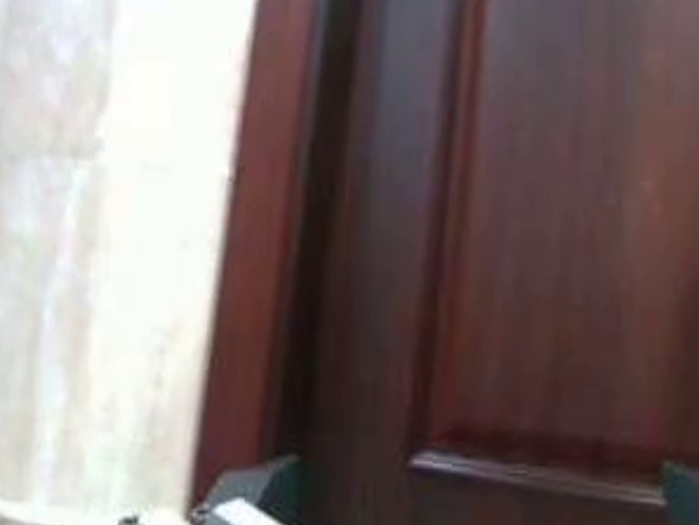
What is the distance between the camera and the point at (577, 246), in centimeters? 82.9 cm
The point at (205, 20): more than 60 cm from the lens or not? yes
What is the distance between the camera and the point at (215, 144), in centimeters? 85.6 cm
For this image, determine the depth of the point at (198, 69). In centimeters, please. 87.8 cm
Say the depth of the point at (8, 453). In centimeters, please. 84.9 cm
